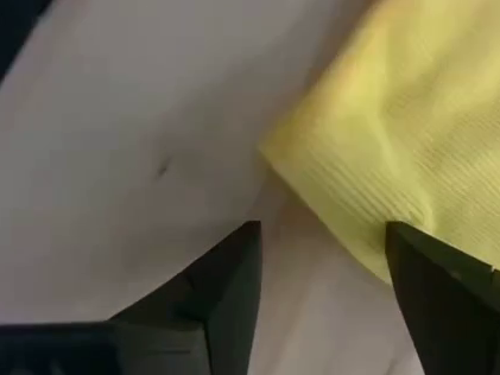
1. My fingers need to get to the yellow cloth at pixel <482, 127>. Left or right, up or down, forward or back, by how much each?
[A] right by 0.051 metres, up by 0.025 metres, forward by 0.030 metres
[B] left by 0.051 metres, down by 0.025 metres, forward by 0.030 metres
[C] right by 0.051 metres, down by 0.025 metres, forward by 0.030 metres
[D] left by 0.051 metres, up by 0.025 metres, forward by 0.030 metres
[A]
